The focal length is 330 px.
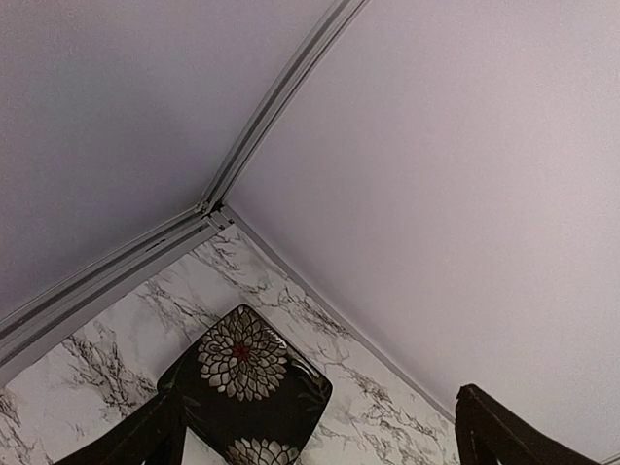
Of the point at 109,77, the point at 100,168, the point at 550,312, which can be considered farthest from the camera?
the point at 550,312

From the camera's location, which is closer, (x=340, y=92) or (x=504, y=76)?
(x=504, y=76)

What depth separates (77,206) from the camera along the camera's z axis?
0.309 meters

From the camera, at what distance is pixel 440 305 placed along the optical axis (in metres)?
0.533

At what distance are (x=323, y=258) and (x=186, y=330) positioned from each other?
0.913 ft

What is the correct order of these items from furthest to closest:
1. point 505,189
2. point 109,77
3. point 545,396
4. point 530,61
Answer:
point 545,396 → point 505,189 → point 530,61 → point 109,77

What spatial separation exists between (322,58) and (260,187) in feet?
0.822

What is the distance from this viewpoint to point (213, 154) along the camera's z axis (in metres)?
0.511

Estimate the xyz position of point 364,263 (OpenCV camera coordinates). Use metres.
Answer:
(0.094, 0.053, 0.562)

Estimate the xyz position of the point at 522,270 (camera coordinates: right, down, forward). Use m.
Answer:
(0.342, 0.061, 0.452)

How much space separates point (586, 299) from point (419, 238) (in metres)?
0.327

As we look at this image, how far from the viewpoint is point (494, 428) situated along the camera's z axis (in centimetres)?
6.4

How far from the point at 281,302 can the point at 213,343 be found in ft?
0.536

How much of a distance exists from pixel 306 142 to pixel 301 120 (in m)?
0.038

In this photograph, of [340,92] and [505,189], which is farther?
[340,92]

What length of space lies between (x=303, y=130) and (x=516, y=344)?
537 mm

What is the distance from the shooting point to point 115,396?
293mm

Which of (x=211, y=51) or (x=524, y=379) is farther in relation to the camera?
(x=524, y=379)

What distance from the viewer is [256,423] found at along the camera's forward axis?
1.195 ft

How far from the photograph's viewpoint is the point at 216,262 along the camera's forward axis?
512 mm

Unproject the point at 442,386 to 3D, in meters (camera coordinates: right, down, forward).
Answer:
(0.275, 0.320, 0.594)

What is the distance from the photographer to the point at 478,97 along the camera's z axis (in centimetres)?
39.3

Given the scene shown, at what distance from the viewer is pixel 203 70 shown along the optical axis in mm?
323
